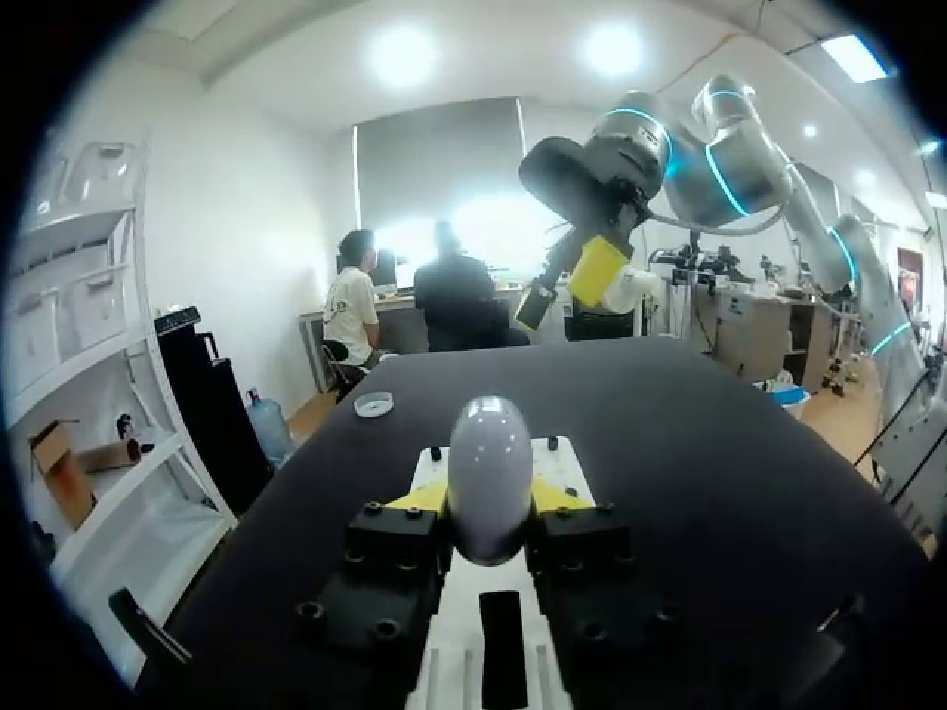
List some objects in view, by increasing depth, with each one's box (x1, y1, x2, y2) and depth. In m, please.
- white round dish: [354, 392, 394, 419], 0.460 m
- blue water jug: [247, 389, 294, 467], 1.334 m
- black office chair: [321, 340, 368, 402], 1.627 m
- gray window blind: [358, 98, 522, 229], 2.330 m
- computer monitor: [370, 250, 397, 287], 2.378 m
- computer monitor: [395, 263, 417, 293], 2.448 m

